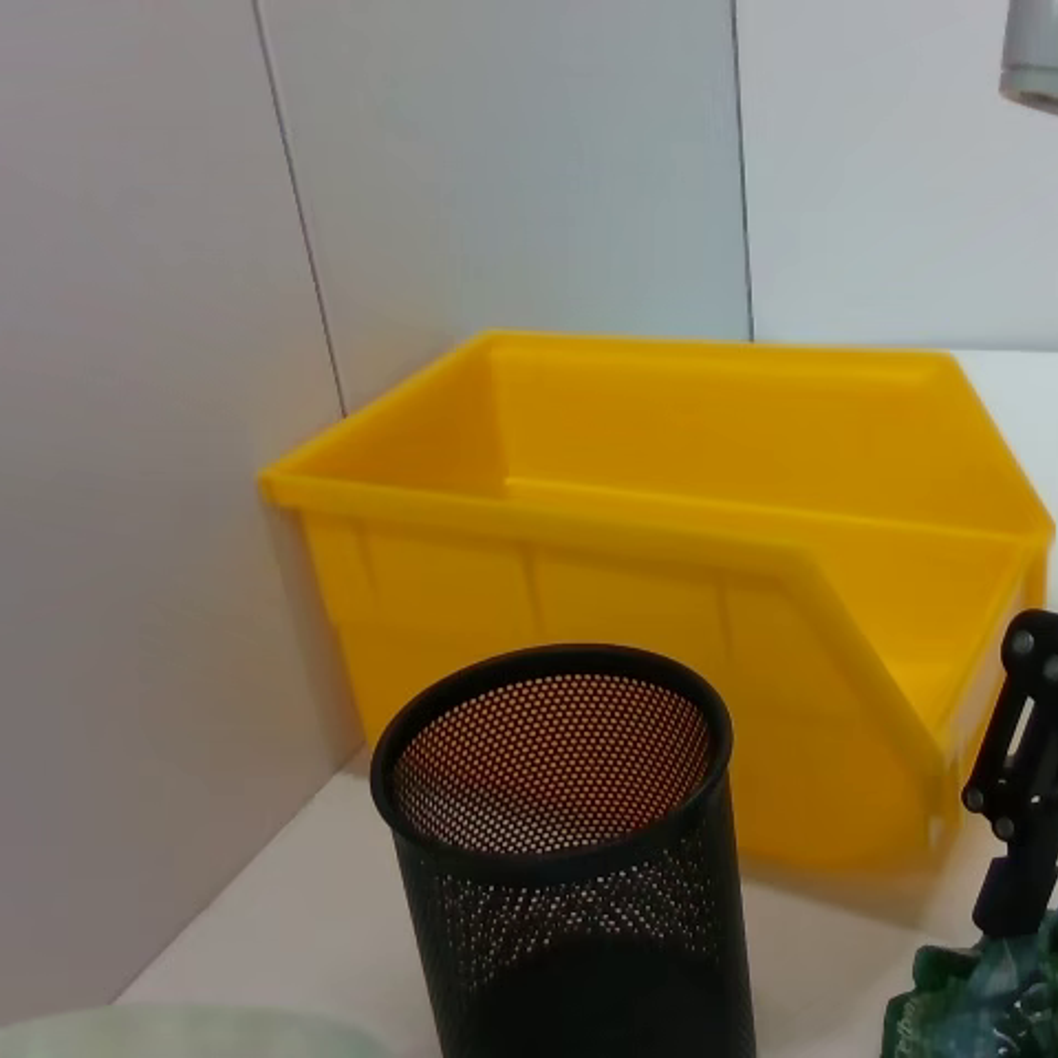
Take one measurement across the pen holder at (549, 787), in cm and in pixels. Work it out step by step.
Physical size ≈ 7.2 cm
Opposite edges: (402, 870), (731, 846)
Size in pixels = √((731 − 402)² + (870 − 846)²) = 330 px
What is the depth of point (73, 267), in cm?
35.1
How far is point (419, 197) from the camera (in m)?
0.488
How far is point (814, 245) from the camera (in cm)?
78.4
